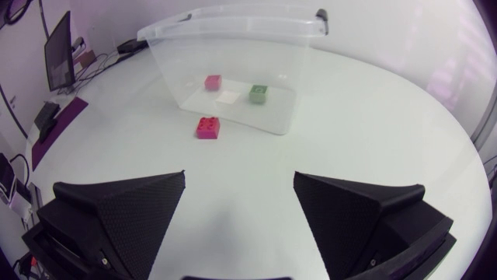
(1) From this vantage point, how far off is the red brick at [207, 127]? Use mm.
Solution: 279
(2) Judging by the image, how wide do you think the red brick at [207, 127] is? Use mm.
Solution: 37
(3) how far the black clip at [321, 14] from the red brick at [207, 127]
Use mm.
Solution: 235
